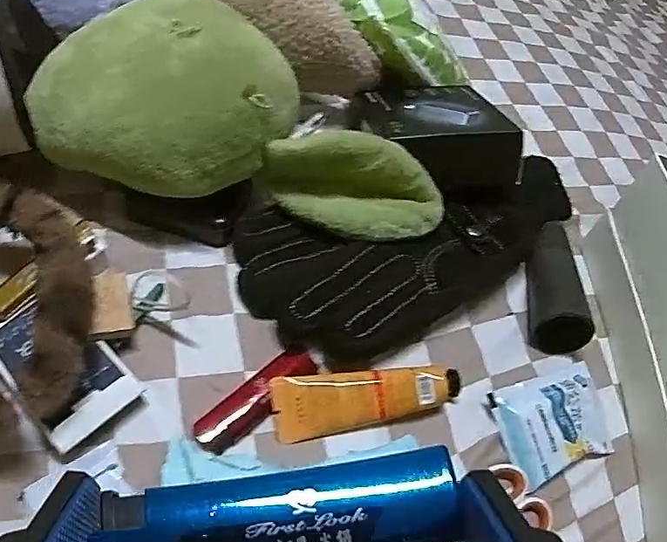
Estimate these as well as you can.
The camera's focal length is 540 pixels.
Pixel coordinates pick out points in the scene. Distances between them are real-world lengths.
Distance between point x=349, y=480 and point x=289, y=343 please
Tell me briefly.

Somewhere around 214mm.

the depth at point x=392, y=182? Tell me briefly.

It's roughly 333mm from the lens.

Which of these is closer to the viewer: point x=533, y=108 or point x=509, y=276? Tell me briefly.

Looks like point x=509, y=276.

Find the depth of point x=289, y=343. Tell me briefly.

Maybe 318mm.

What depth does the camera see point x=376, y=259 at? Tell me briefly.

It's roughly 329mm from the lens.

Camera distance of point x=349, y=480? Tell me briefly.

Roughly 106mm.

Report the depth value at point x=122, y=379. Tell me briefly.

Its depth is about 267mm.

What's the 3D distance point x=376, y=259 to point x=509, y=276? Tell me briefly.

The distance is about 122mm.

